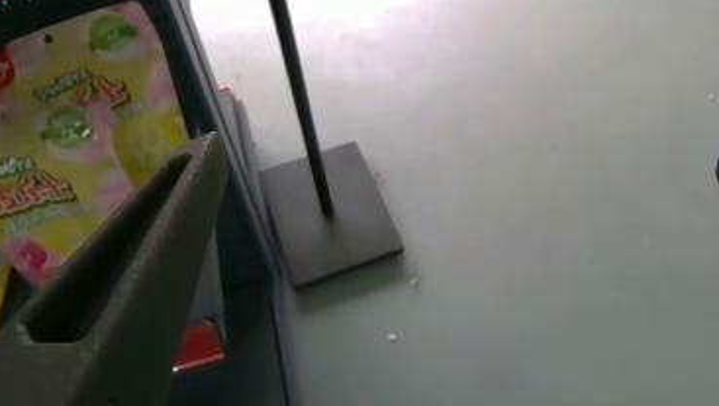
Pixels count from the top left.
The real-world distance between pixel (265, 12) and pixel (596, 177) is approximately 3.1 ft.
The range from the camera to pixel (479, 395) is 3.6 ft.
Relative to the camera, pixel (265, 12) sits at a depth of 5.6 ft.
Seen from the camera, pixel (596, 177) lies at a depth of 4.4 ft.
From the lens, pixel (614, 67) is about 5.0 ft away.
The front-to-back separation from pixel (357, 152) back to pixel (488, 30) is 0.8 ft.
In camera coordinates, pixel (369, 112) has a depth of 4.9 ft.
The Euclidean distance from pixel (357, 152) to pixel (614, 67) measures 2.2 ft.
